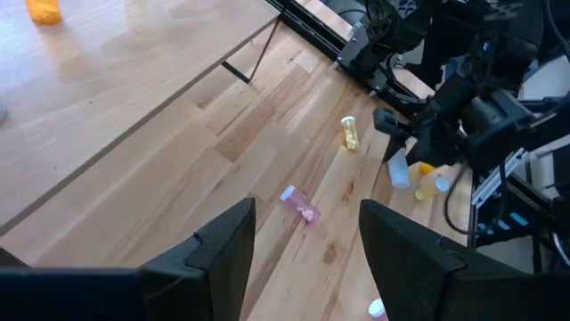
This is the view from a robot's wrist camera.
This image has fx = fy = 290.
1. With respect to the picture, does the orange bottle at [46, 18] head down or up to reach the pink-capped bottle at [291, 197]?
Down
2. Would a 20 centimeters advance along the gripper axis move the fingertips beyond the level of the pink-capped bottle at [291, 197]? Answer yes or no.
No
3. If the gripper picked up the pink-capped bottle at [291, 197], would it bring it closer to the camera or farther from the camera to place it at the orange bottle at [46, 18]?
Closer
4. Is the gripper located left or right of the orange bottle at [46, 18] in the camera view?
Right
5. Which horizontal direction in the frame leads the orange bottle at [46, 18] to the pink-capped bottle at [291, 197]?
Right
